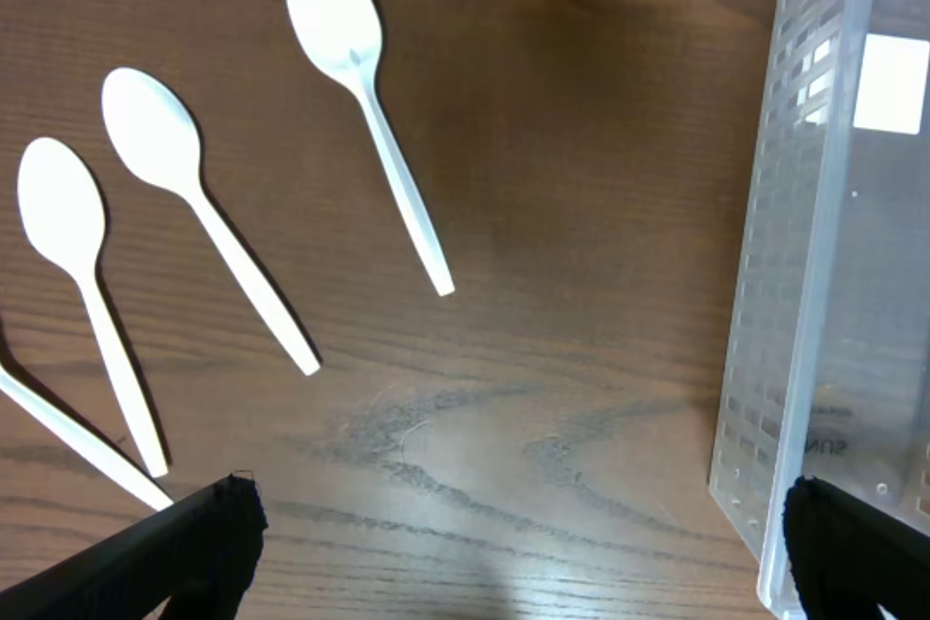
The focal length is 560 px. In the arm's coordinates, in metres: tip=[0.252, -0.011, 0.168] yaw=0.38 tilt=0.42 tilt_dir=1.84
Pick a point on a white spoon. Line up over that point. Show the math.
White spoon: pixel (59, 195)
Going straight down, the gripper lands at: (496, 365)
Offset right in the image ≈ -0.206 m
Offset up in the image ≈ 0.079 m
Image right, in the arm's axes = (cos(yaw), sin(yaw)) = (cos(0.38), sin(0.38)) = (0.929, 0.371)
Image up, in the arm's axes = (-sin(yaw), cos(yaw)) = (-0.371, 0.929)
Move = offset right * image right + offset up * image up = -0.206 * (0.929, 0.371) + 0.079 * (-0.371, 0.929) = (-0.221, -0.003) m
Goal = tip + move = (0.252, -0.011) + (-0.221, -0.003) = (0.031, -0.014) m
Length of the move = sqrt((-0.221)^2 + (-0.003)^2) = 0.221 m
Lined up before the move (within 0.02 m)? 0.221 >= 0.02, so no
